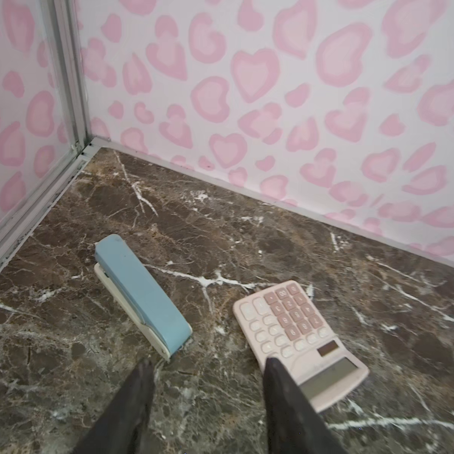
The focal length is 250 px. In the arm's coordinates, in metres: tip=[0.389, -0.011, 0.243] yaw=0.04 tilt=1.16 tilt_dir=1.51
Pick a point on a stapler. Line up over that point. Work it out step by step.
Stapler: at (142, 293)
Where the gripper would land: (153, 423)
Error right in the image ≈ -0.031 m
Error up in the image ≈ 0.109 m
Image right, in the arm's axes = (cos(yaw), sin(yaw)) = (cos(0.04), sin(0.04)) = (0.999, 0.040)
Image up, in the arm's axes = (-sin(yaw), cos(yaw)) = (-0.040, 0.999)
Move = error right · image right + error up · image up = -0.031 · (0.999, 0.040) + 0.109 · (-0.040, 0.999) = (-0.035, 0.108) m
Goal = tip + move = (0.389, -0.011) + (-0.035, 0.108) = (0.354, 0.097) m
Distance to move = √((-0.035)² + 0.108²) = 0.114 m
Lined up to begin with (within 0.02 m)? 0.114 ≥ 0.02, so no
